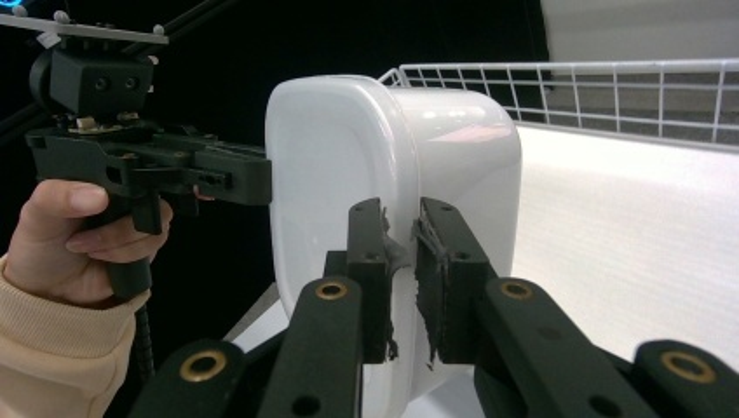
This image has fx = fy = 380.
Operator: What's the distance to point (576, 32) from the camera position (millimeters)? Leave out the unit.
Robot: 1437
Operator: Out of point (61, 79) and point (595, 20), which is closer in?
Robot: point (61, 79)
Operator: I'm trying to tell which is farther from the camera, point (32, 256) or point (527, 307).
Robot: point (32, 256)
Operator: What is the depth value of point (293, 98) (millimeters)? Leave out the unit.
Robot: 170
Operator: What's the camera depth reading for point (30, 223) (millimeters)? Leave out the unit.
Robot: 214
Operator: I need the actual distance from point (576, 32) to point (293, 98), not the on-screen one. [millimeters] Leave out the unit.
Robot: 1636
